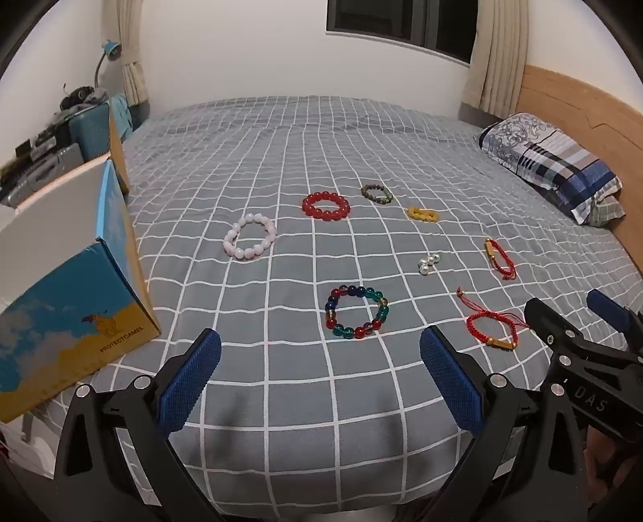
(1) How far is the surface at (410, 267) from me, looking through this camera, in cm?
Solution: 28.2 centimeters
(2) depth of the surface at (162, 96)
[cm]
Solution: 89.4 centimeters
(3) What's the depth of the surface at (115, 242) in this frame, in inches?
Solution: 6.0 inches
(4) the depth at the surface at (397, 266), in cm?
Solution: 28.3 centimeters
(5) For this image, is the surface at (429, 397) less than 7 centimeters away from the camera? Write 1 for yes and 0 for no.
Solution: 0
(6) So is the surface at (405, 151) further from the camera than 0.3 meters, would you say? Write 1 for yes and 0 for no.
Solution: 1
